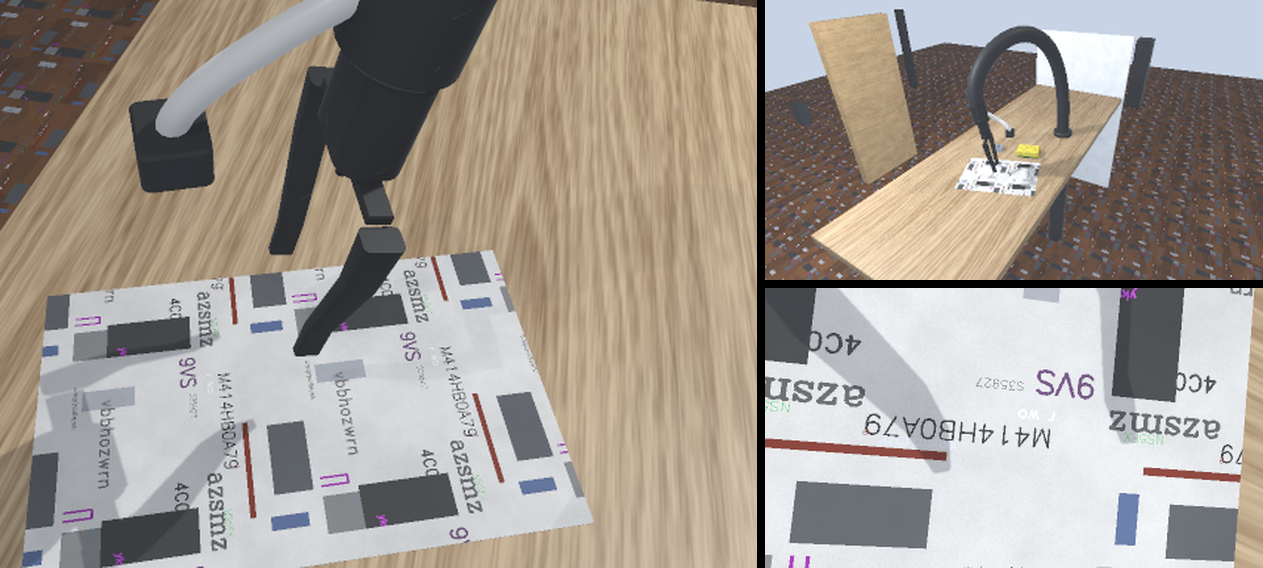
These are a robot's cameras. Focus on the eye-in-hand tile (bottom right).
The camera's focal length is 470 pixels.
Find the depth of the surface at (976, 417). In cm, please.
17.7 centimeters.

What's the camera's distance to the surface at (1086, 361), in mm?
178 millimeters.

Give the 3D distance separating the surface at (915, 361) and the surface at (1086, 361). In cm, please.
6.4 centimeters.

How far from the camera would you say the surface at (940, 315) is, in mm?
176 millimeters.

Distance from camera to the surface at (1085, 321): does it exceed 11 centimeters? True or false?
True.

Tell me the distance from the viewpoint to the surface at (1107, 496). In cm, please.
18.0 centimeters.

